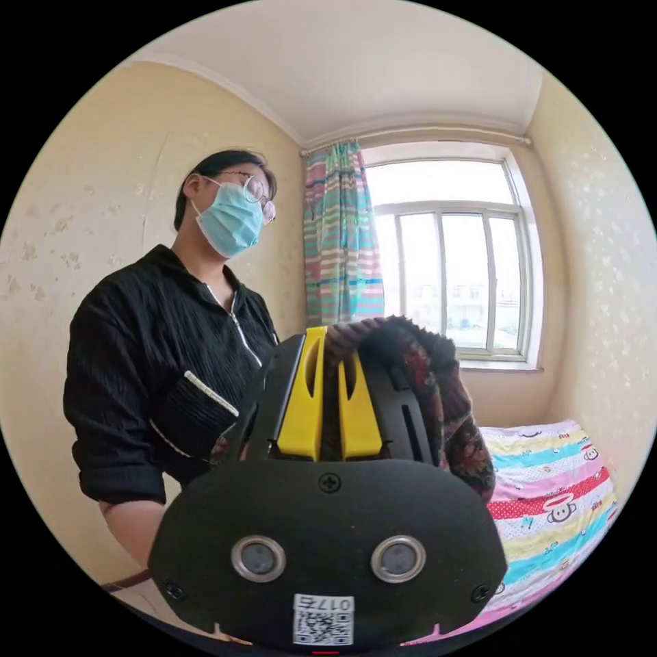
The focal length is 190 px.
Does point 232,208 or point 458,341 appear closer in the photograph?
point 232,208

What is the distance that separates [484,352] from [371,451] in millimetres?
2006

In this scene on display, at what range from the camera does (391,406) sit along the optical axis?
70 millimetres

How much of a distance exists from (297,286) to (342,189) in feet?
3.280

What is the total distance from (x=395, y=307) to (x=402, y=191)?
124.2 centimetres

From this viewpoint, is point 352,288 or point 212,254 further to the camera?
point 352,288

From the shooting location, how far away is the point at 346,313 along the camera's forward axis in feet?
5.227

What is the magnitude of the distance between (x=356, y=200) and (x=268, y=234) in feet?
2.714

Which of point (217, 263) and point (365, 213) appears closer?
point (217, 263)

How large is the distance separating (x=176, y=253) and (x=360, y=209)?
1651 millimetres

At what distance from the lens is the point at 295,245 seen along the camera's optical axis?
1675 millimetres

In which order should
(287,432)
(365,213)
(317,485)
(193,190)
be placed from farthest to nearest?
(365,213) → (193,190) → (287,432) → (317,485)

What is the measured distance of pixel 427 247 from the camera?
1575mm

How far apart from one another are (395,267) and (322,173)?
121.5cm

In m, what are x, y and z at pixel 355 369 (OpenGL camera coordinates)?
(0.013, -0.017, -0.087)

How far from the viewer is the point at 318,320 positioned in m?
1.839

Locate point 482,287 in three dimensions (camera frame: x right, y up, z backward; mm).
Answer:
(1436, 419, -1390)

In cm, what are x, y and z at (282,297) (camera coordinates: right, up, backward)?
(-38.2, 30.8, -159.7)

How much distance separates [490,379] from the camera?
1231mm

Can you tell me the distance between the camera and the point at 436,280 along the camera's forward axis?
5.195ft

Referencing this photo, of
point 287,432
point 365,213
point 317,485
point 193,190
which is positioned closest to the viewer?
point 317,485

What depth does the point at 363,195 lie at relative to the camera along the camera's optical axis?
4.768ft

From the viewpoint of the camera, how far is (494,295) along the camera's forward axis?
4.361 ft
